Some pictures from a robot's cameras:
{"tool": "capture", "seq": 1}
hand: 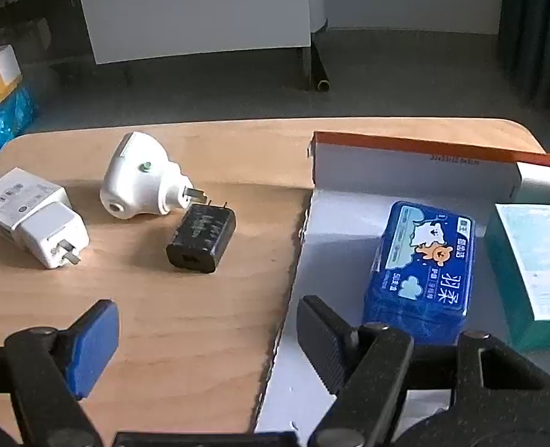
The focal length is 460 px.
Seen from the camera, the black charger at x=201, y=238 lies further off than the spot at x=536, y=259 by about 4.7 cm.
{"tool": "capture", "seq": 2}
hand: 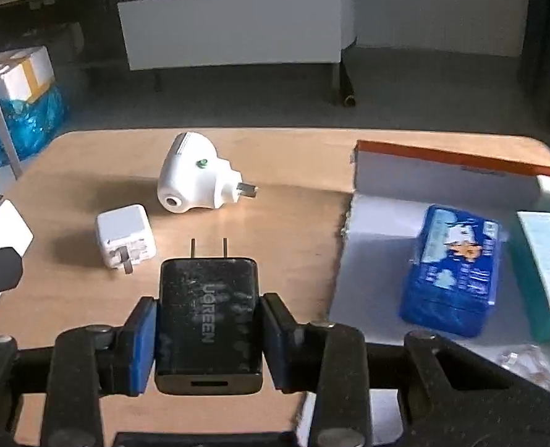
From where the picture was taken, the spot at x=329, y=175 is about 39.6 cm away.
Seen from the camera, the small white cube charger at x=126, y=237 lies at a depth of 30.8 cm.
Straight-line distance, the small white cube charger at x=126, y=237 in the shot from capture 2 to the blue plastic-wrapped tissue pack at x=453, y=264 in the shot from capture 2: 21.6 cm.
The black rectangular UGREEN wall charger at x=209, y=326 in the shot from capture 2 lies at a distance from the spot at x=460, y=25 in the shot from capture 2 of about 159.9 cm.
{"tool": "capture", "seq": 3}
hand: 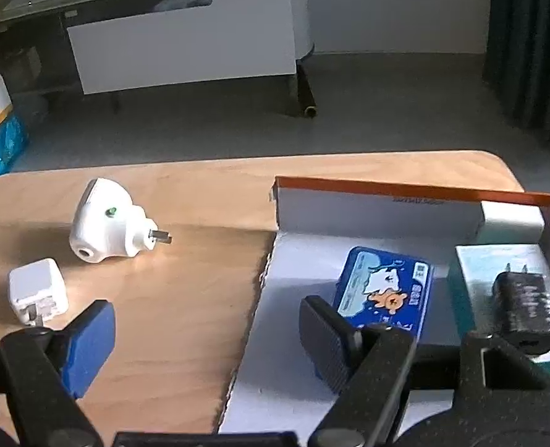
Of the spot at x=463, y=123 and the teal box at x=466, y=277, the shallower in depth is the teal box at x=466, y=277.
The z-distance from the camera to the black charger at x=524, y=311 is 21.0 cm.
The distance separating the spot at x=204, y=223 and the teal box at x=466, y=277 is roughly 20.5 cm.
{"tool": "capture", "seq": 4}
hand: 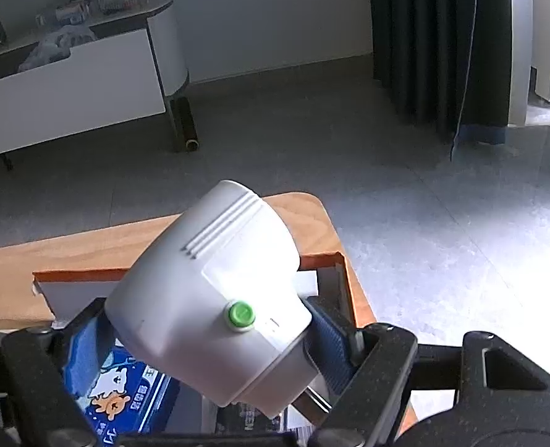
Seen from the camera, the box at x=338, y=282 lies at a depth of 27.6 cm.
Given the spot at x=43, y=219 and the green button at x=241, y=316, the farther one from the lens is the spot at x=43, y=219.
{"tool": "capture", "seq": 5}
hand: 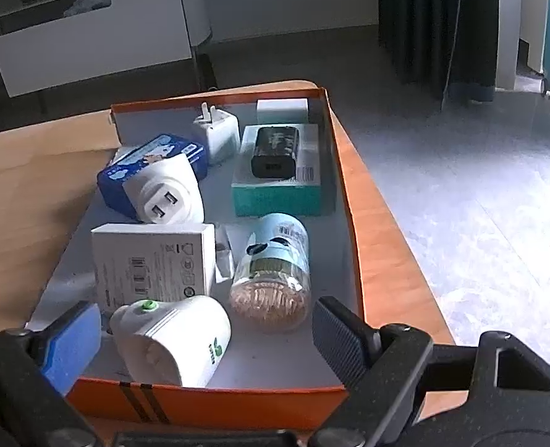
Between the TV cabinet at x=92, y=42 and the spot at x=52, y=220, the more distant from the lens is the TV cabinet at x=92, y=42.
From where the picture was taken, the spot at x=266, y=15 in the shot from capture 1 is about 102.7 cm away.
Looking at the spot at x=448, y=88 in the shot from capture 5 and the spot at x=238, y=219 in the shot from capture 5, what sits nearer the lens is the spot at x=238, y=219 in the shot from capture 5.
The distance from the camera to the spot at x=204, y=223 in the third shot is 36.6 cm.
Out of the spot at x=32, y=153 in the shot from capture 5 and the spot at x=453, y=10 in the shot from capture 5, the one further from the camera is the spot at x=453, y=10 in the shot from capture 5.
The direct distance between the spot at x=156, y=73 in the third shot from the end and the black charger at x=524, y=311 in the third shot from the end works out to 106.4 cm.
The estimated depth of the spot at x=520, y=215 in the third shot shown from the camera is 28.2 cm.
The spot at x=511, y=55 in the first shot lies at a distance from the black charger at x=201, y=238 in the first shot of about 134.5 cm.
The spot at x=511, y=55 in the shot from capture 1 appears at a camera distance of 123.5 cm.
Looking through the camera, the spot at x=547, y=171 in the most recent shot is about 98.6 cm away.
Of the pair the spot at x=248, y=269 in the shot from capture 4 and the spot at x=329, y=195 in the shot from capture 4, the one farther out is the spot at x=329, y=195 in the shot from capture 4.
